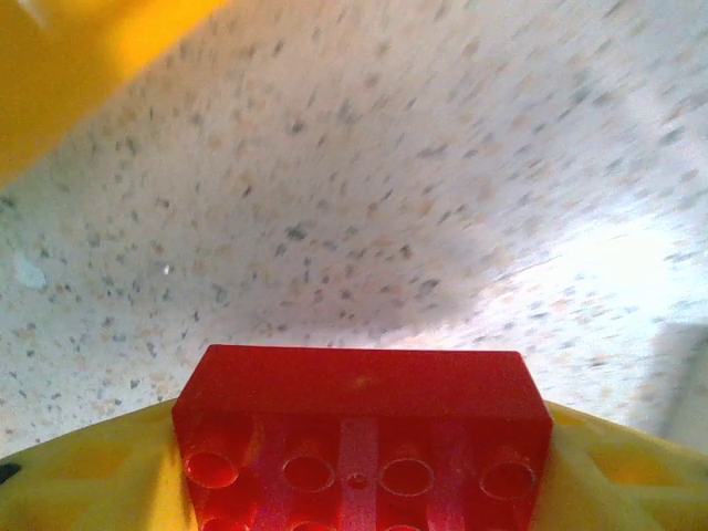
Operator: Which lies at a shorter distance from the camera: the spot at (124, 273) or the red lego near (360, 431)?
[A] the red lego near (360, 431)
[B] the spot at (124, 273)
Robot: A
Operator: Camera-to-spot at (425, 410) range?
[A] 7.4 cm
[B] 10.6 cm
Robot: A
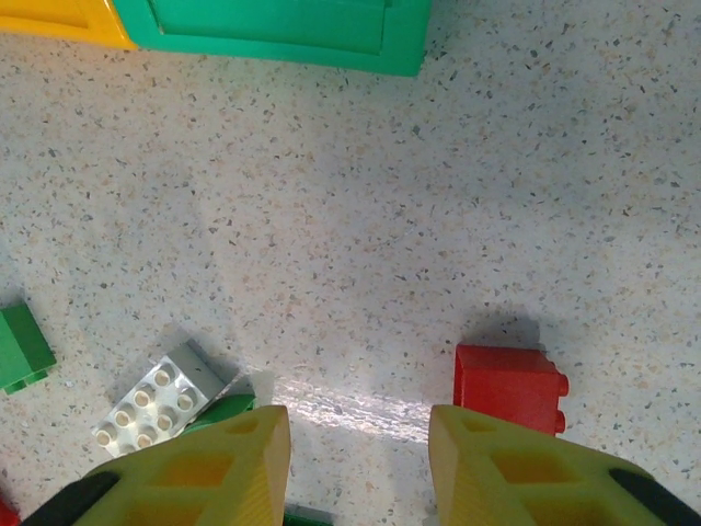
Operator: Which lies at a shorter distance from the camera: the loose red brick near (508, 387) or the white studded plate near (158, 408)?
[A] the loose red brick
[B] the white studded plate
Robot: A
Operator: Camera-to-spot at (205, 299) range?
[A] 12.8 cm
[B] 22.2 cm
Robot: B
